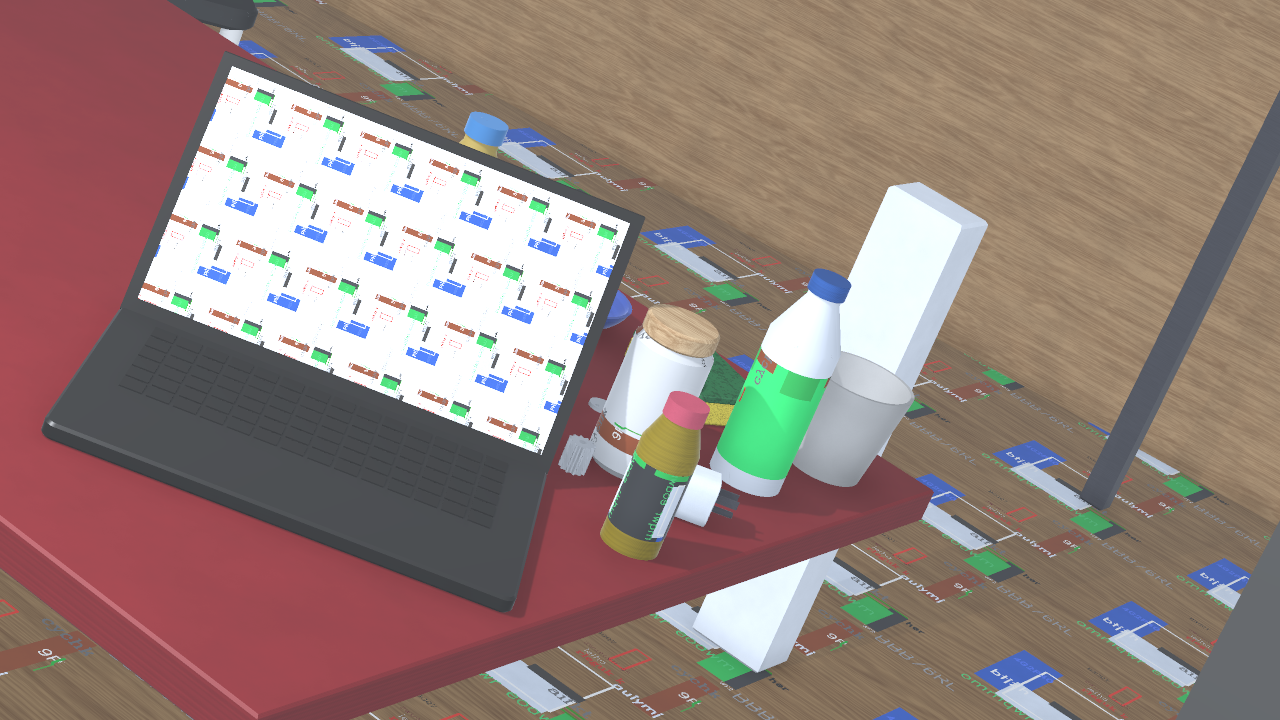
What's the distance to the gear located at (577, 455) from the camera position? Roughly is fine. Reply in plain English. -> The depth is 2.1 meters.
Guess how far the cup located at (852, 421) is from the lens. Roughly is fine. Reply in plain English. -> 2.3 meters from the camera.
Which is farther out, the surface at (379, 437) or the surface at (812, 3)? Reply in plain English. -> the surface at (812, 3)
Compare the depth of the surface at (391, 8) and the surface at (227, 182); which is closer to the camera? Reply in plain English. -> The surface at (227, 182) is closer to the camera.
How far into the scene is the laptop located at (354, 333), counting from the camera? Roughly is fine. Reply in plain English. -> Around 2.1 meters.
